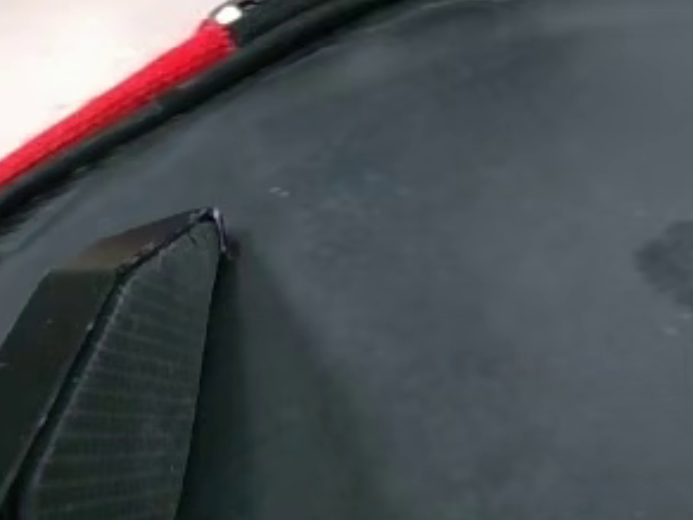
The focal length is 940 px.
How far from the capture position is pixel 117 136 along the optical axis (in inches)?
4.35

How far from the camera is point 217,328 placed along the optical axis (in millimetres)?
104

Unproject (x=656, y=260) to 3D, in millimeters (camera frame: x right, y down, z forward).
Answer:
(35, 0, 104)

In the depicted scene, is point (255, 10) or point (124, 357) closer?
point (124, 357)

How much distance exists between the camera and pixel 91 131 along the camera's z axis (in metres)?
0.110

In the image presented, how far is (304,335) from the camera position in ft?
0.338

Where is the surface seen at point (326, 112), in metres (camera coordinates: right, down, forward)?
(-0.002, -0.018, 0.113)

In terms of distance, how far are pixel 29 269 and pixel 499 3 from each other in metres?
0.064

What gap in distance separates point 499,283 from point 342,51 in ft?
0.115

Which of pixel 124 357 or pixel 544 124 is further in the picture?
pixel 544 124

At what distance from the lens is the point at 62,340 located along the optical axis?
0.238 feet

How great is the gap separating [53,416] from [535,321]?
0.174 ft

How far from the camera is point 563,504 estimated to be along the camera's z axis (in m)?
0.093

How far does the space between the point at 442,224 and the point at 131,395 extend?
0.043 meters

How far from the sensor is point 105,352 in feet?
0.243

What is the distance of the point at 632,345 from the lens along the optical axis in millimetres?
100

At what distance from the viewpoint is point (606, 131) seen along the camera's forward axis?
0.110 meters

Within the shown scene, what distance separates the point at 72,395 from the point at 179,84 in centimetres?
5.3

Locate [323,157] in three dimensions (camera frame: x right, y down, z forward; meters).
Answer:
(-0.003, -0.012, 0.111)
